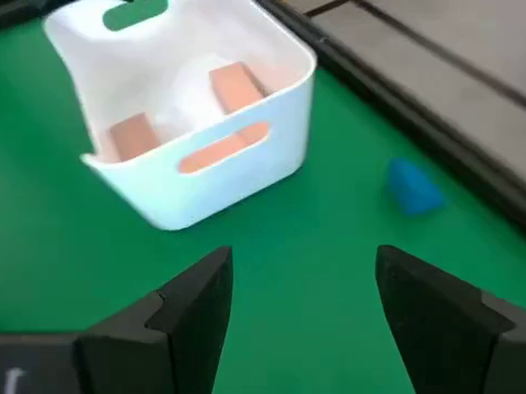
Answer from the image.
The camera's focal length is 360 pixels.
Q1. How wide is the blue block where the fingers would close on it?
A1. 2.3 centimetres.

Q2. Of the blue block and the white bin, which lies nearer to the camera?
A) the blue block B) the white bin
A2. A) the blue block

Q3. length the blue block please
A) 3.9 centimetres B) 1.5 centimetres C) 2.4 centimetres
A3. A) 3.9 centimetres

